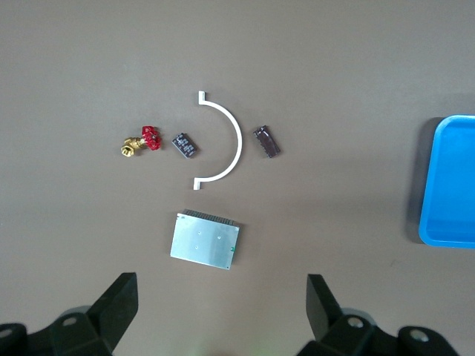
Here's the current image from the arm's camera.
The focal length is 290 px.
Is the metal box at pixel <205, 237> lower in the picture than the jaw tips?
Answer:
no
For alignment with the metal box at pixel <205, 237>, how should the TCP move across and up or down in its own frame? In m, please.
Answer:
0.062 meters left, 0.092 meters down
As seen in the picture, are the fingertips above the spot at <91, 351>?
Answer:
yes
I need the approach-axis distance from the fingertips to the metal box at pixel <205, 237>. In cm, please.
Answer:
around 42.5 centimeters
